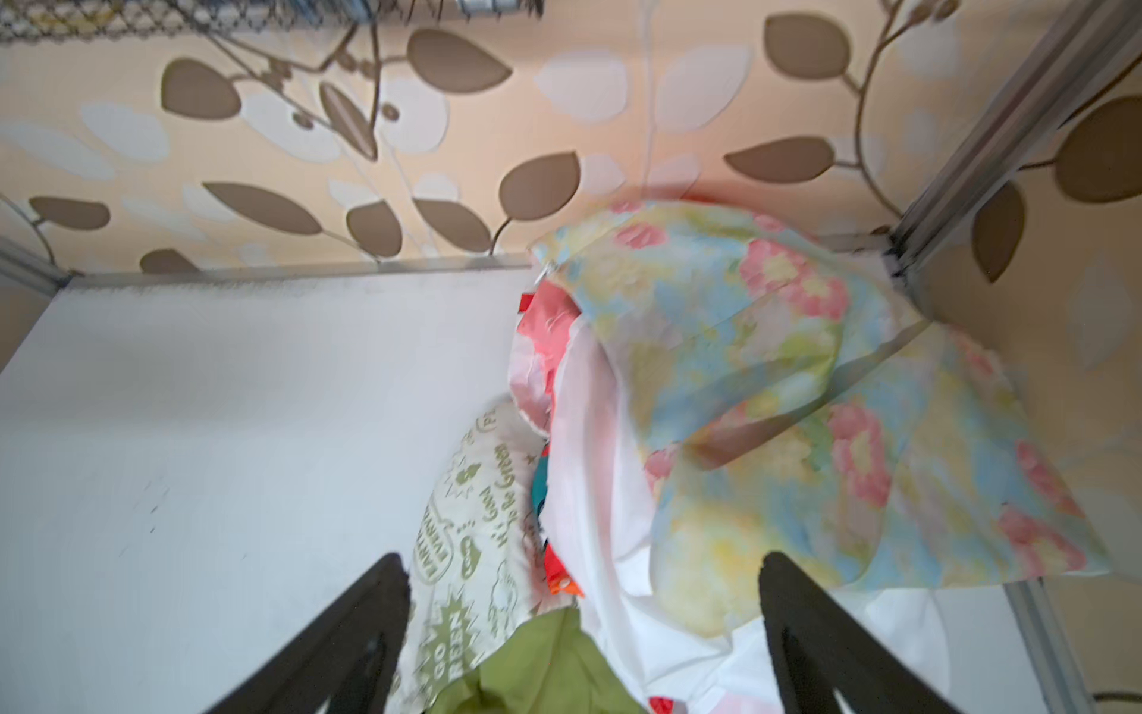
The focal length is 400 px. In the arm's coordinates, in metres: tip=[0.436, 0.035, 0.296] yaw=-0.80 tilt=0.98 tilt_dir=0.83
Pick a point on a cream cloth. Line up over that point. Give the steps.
Cream cloth: pixel (470, 543)
Spot straight below the gripper: (600, 580)
Offset right in the image ≈ -0.109 m
Offset up in the image ≈ 0.026 m
Image right, in the arm's axes = (cos(yaw), sin(yaw)) = (cos(-0.80), sin(-0.80)) = (0.697, -0.717)
Image up, in the arm's axes = (-sin(yaw), cos(yaw)) = (0.717, 0.697)
Move = offset right * image right + offset up * image up = -0.109 * (0.697, -0.717) + 0.026 * (0.717, 0.697) = (-0.057, 0.096) m
Target = tip + move = (0.436, 0.035) + (-0.057, 0.096) = (0.379, 0.131) m
Distance to move = sqrt((-0.057)^2 + 0.096^2) = 0.112 m
Lined up to begin with (within 0.02 m)? 0.112 >= 0.02, so no
